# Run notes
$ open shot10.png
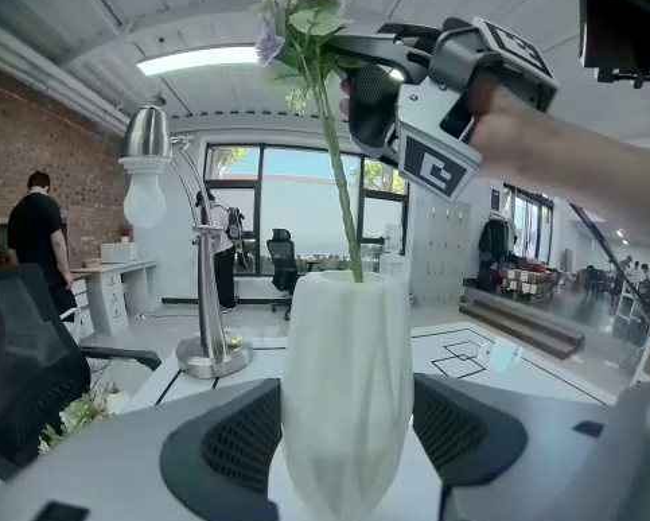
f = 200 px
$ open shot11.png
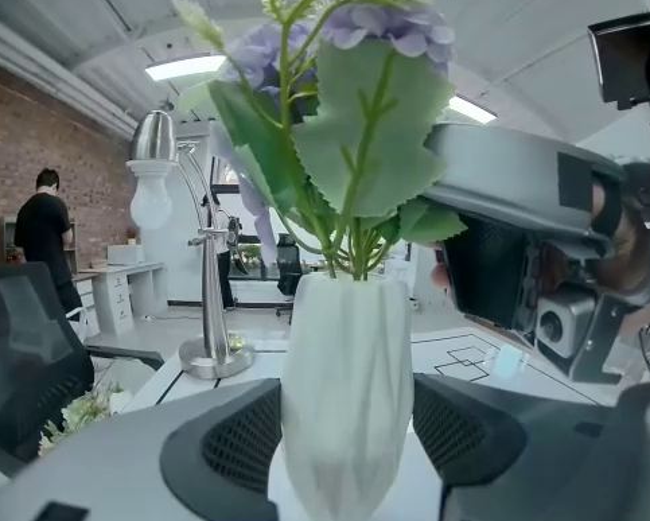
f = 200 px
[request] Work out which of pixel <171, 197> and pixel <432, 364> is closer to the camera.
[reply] pixel <432, 364>
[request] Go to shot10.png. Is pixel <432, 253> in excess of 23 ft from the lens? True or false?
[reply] False.
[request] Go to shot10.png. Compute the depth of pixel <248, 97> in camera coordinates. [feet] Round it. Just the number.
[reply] 8
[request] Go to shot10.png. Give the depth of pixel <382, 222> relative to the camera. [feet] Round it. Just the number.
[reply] 12
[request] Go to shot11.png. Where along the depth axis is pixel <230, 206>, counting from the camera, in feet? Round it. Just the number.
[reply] 11
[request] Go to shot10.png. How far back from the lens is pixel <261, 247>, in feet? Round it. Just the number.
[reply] 11
